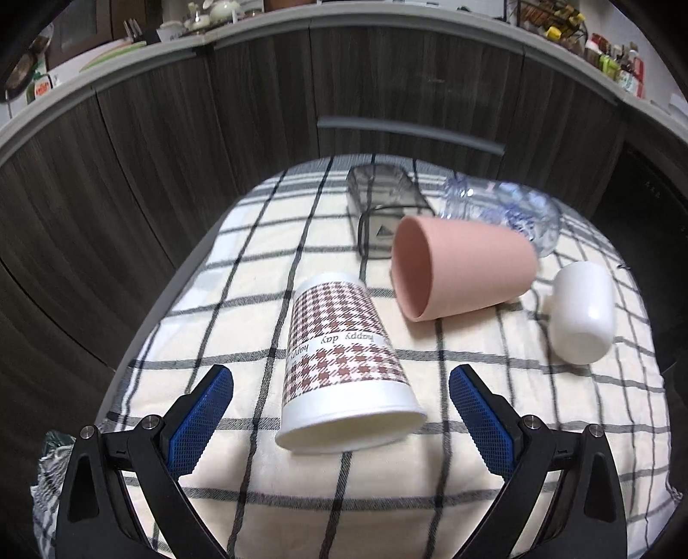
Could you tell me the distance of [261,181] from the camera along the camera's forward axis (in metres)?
0.932

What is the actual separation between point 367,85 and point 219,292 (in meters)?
0.707

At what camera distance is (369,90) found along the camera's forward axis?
58.4cm

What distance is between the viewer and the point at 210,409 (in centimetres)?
8.3

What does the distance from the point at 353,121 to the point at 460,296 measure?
2.407 feet

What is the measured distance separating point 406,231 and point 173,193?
79.9cm

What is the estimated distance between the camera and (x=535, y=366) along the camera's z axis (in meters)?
0.161

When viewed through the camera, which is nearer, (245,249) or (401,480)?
(401,480)

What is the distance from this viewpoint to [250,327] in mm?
192

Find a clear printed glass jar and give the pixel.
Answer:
[512,207]

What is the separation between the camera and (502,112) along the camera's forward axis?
50.7 centimetres

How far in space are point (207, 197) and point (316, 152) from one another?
16.74 inches

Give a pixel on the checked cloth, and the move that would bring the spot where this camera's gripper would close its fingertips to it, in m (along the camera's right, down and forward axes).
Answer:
(258,267), offset (-0.075, -0.058, 0.101)

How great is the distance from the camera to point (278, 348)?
0.595 ft

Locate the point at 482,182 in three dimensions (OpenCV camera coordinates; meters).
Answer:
(0.128, -0.100, 0.201)

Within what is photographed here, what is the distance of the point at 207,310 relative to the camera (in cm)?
20.3

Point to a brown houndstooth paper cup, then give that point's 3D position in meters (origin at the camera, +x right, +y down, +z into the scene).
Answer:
[340, 348], at (0.000, 0.025, 0.114)

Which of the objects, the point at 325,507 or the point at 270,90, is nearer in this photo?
the point at 325,507

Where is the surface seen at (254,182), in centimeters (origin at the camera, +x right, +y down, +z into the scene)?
(-34.6, -43.6, 95.0)

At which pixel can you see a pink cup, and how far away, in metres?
(460,267), 0.147 metres

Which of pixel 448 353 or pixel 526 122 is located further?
pixel 526 122

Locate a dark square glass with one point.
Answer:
(383,202)
